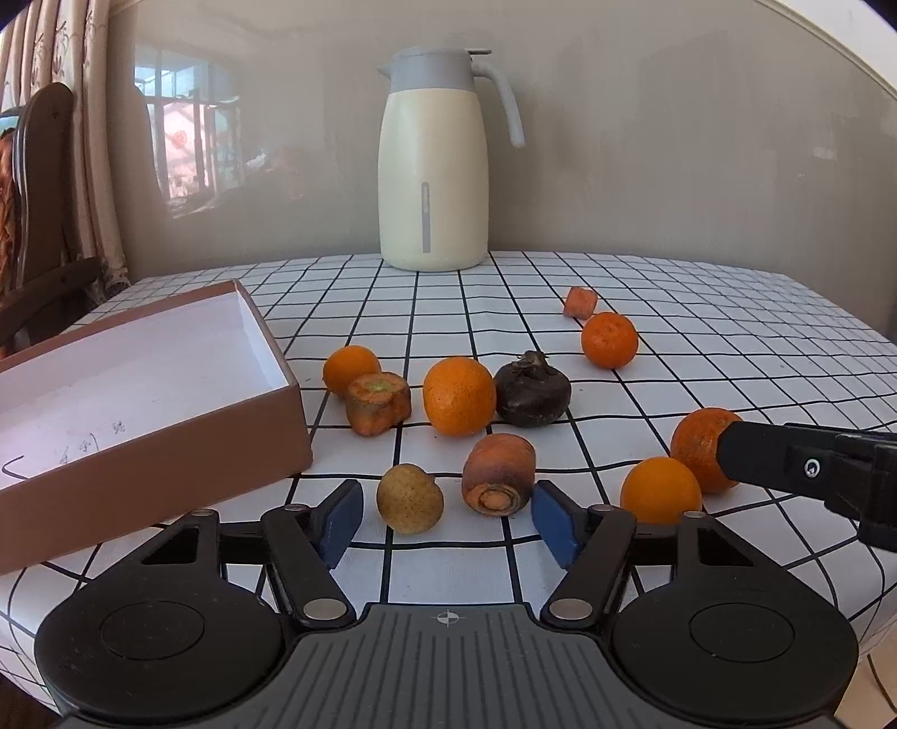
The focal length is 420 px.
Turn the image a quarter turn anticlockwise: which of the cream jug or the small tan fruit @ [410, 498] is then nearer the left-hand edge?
the cream jug
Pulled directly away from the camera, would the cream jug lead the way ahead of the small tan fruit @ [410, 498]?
yes
